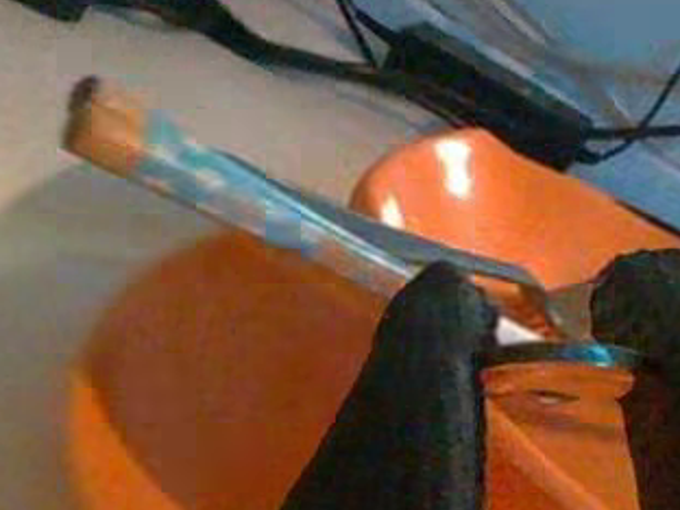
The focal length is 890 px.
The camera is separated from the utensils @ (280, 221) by 143 millimetres.
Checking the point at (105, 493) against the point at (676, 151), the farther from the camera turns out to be the point at (676, 151).
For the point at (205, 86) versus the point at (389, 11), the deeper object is the point at (389, 11).
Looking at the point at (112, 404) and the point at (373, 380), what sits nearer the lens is the point at (373, 380).
